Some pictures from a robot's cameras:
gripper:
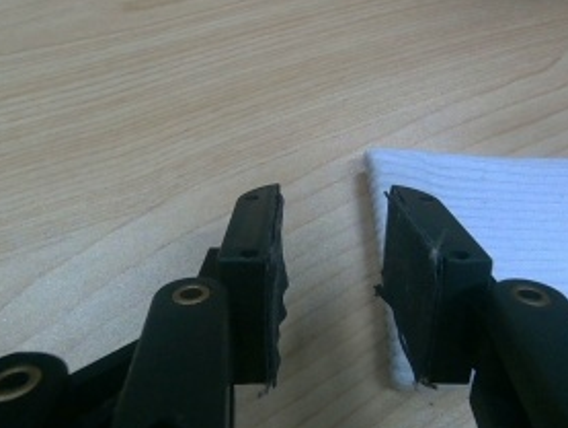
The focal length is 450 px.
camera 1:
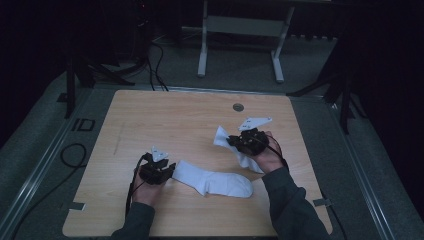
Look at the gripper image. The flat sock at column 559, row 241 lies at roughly 13 centimeters from the camera.
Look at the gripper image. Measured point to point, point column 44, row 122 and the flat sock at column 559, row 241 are 17 centimeters apart.
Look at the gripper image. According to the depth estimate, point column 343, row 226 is 14 centimeters from the camera.
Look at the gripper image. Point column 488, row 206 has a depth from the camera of 14 centimeters.
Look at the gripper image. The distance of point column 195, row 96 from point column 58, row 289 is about 8 centimeters.
